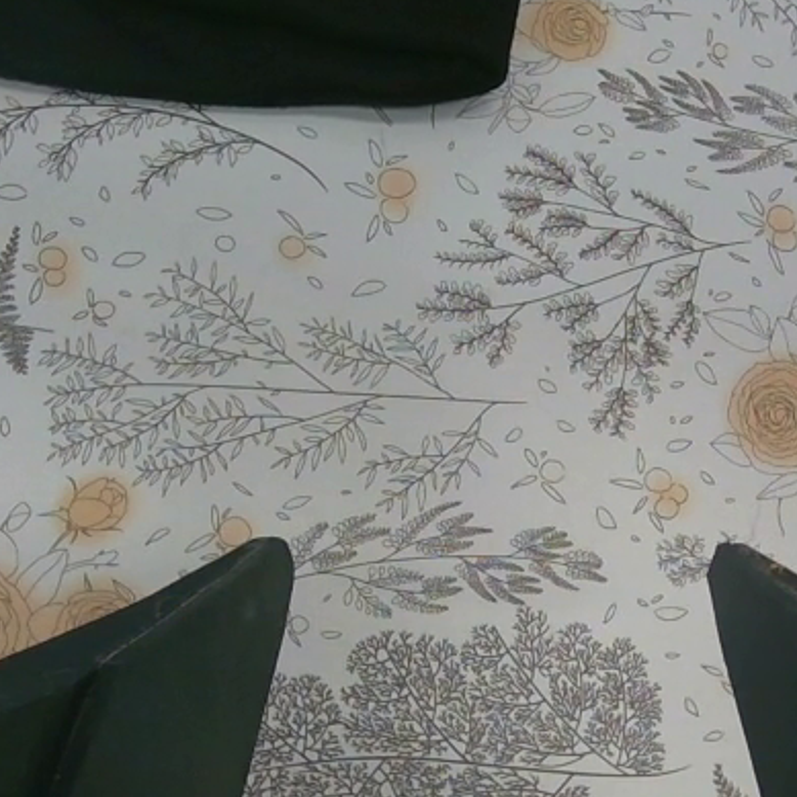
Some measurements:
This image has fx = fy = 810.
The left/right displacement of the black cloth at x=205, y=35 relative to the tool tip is 0.100 m left.
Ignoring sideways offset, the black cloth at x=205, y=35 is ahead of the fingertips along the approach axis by 0.198 m.
